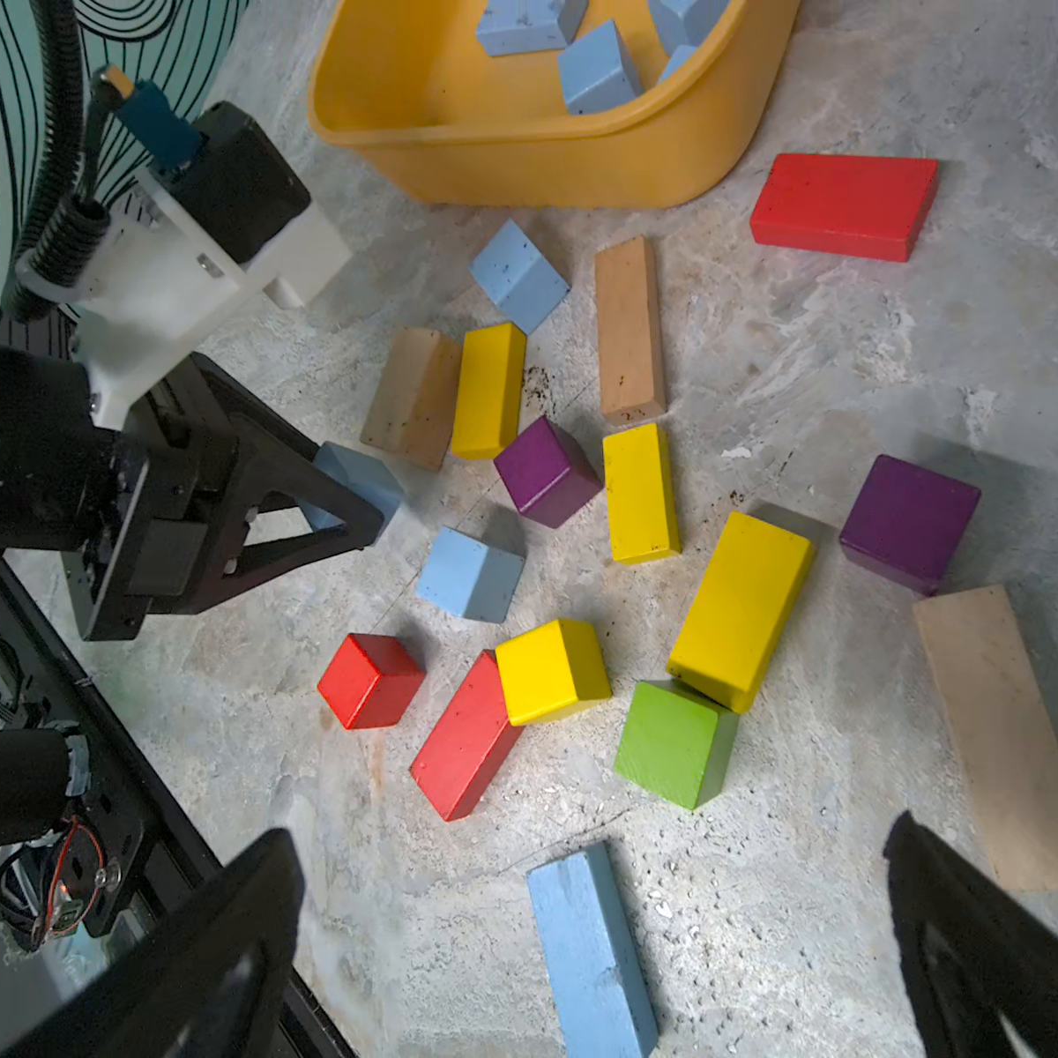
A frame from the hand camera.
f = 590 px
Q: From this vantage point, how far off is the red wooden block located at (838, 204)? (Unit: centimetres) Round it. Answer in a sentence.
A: The range from the camera to the red wooden block located at (838, 204) is 22 centimetres.
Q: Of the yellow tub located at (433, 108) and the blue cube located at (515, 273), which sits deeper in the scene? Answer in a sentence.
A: For the yellow tub located at (433, 108) versus the blue cube located at (515, 273), the deeper object is the yellow tub.
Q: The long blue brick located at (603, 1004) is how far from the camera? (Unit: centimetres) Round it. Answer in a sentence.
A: The camera is separated from the long blue brick located at (603, 1004) by 20 centimetres.
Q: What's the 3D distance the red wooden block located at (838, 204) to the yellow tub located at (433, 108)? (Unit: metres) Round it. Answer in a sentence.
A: The red wooden block located at (838, 204) and the yellow tub located at (433, 108) are 0.26 metres apart.
